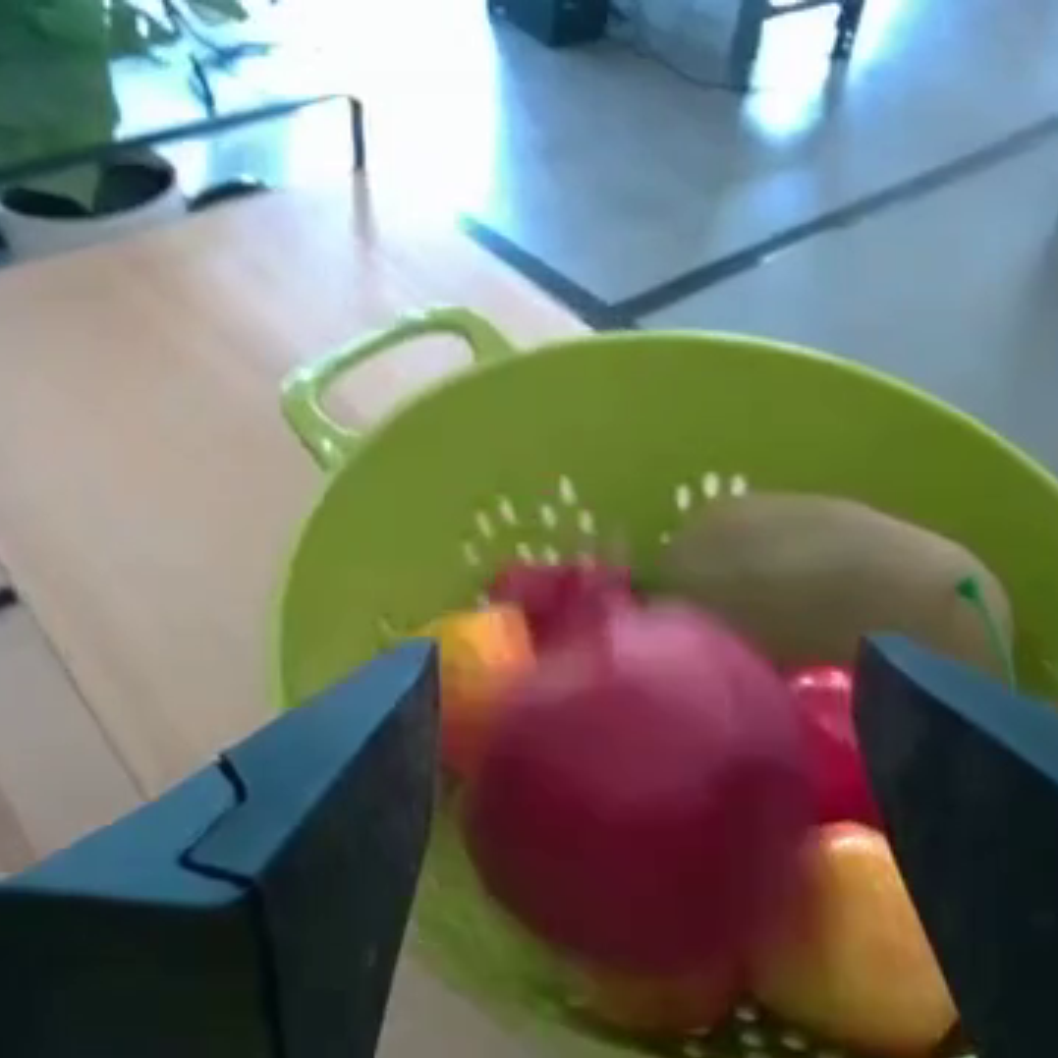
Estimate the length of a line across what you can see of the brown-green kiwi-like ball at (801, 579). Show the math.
True size ≈ 6.7 cm
Edges: (659, 568), (1009, 595)
Apparent size = √((1009 − 659)² + (595 − 568)²) = 351 px
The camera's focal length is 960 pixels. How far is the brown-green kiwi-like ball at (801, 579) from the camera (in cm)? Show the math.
Depth = focal length × true size / apparent size = 960 × 6.7 / 351 = 18.3 cm
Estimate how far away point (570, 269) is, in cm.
228.8
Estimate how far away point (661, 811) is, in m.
0.119
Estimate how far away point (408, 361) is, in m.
0.318
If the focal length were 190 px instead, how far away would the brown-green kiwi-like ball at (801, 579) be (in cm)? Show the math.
Depth = focal length × true size / apparent size = 190 × 6.7 / 351 = 3.6 cm
